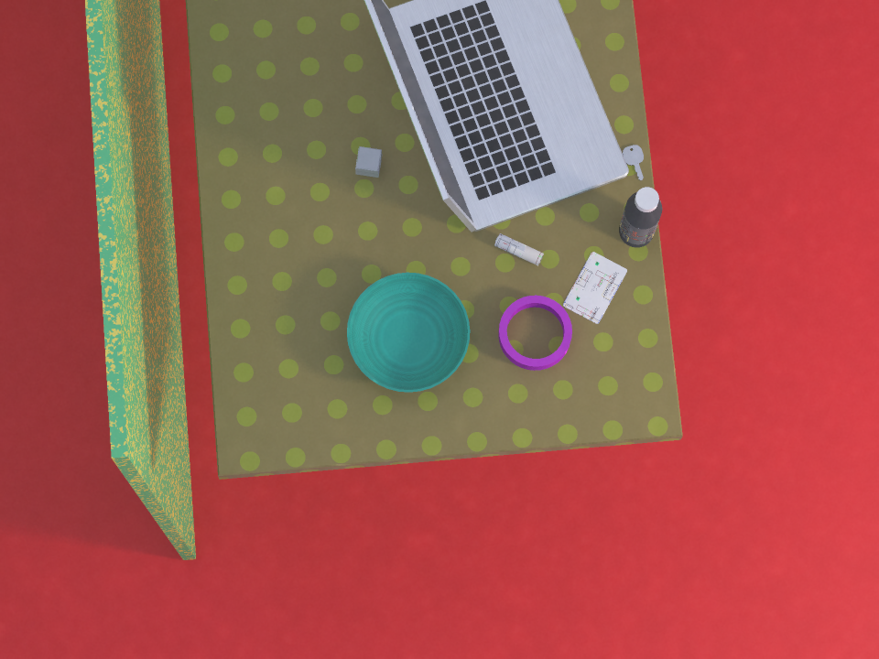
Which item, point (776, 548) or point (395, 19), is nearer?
point (395, 19)

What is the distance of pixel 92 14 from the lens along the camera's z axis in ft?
9.80

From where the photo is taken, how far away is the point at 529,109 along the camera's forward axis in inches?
125.96

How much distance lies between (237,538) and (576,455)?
0.56m

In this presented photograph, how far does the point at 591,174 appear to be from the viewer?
3.18m

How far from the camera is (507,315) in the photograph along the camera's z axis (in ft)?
10.24

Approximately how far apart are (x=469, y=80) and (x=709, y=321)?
0.81m

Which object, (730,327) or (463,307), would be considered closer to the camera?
(463,307)

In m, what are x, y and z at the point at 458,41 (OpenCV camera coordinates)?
(0.026, -0.393, 3.222)

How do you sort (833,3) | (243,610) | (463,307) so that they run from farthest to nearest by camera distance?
1. (833,3)
2. (243,610)
3. (463,307)

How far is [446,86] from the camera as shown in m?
3.21

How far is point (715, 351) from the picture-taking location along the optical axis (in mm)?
3826

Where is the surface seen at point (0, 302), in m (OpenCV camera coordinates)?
(-0.712, -0.044, 3.834)

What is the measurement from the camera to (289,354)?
10.272 feet

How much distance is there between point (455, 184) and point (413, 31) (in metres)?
0.24

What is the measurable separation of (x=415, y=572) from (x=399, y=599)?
50mm

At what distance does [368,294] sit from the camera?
311.7 centimetres
